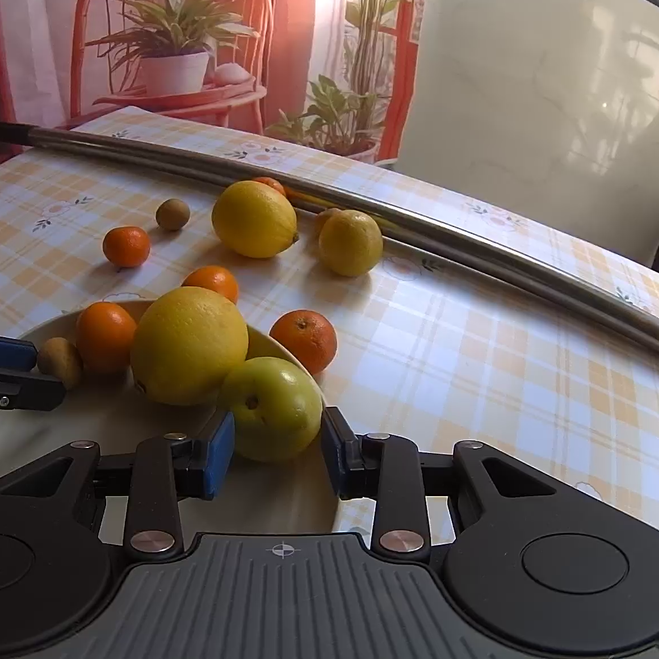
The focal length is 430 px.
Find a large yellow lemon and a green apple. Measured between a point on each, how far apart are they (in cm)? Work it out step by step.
Large yellow lemon: pixel (191, 334), depth ≈ 18.8 cm
Green apple: pixel (273, 398), depth ≈ 17.0 cm
Difference across the image ≈ 4.5 cm
Depth difference = 18.8 − 17.0 = 1.8 cm
Distance = √(difference across the image² + depth difference²) = √(4.5² + 1.8²) = 4.8 cm
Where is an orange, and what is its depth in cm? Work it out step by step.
Pixel: (305, 332)
Edges: (284, 314), (332, 359)
Apparent span = √((332 − 284)² + (359 − 314)²) = 66 px
Real span ≈ 3.5 cm
Distance = focal length × real span / apparent span = 430 × 3.5 / 66 = 22.8 cm
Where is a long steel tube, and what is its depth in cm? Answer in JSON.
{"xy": [538, 278], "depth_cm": 28.9}
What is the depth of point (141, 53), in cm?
64.0
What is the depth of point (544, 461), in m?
0.197
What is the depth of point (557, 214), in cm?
116.9
